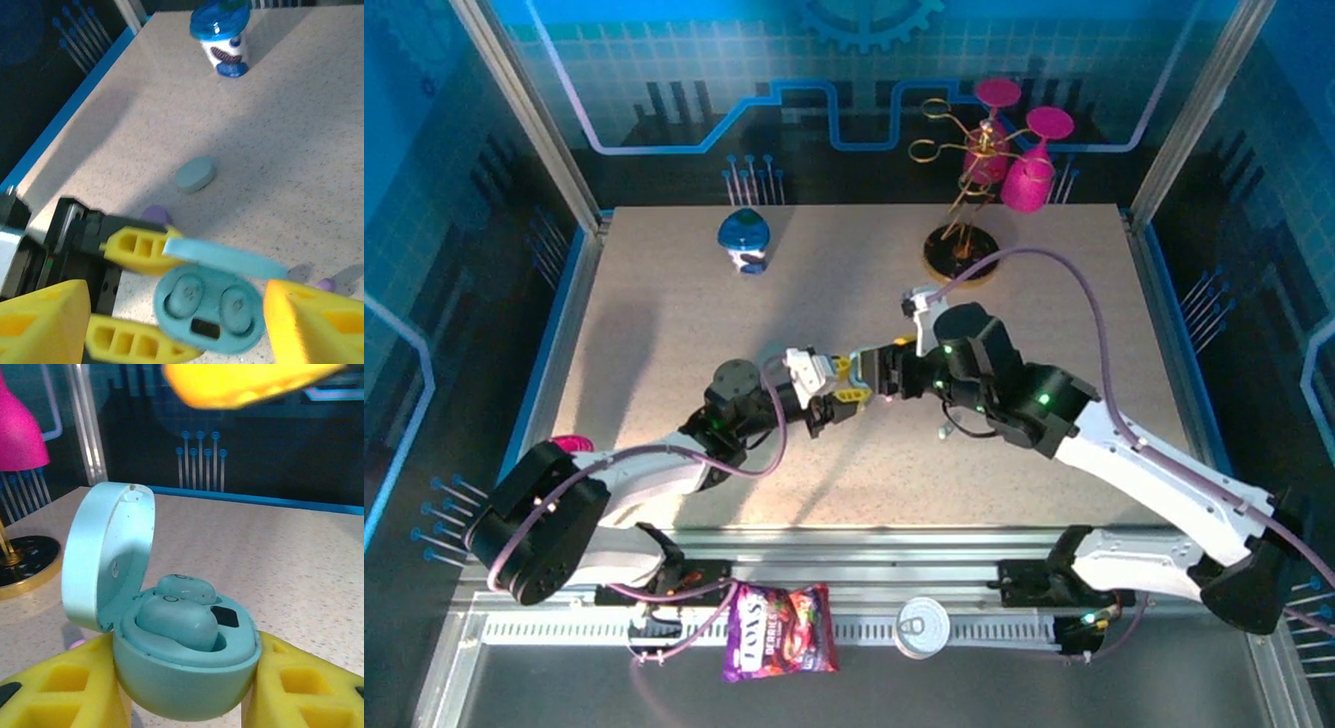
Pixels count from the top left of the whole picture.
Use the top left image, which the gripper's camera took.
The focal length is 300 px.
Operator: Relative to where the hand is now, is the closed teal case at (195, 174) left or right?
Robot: right
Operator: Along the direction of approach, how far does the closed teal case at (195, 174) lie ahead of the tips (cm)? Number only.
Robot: 31.9
